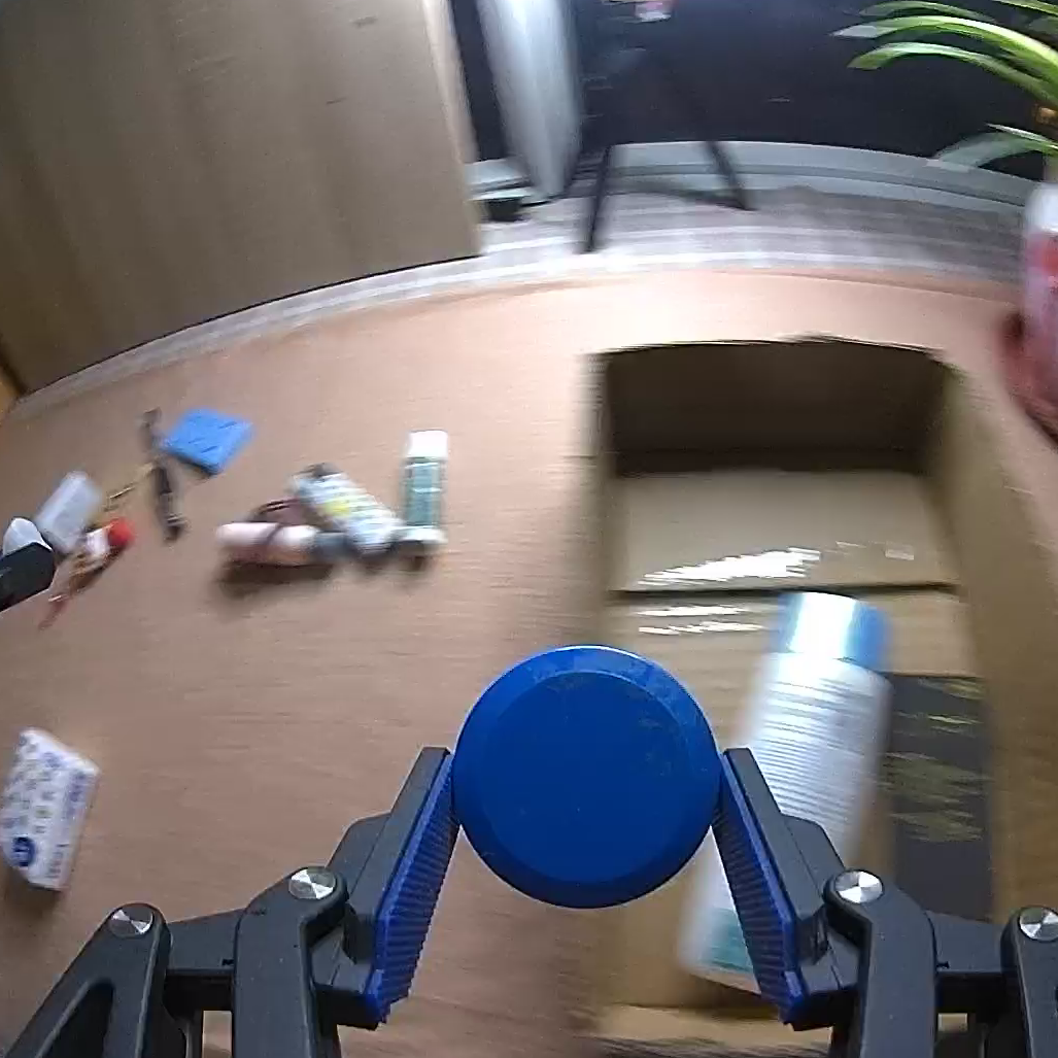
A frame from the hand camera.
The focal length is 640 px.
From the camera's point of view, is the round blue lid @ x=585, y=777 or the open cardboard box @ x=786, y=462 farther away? The open cardboard box.
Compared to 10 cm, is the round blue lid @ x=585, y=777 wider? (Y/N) N.
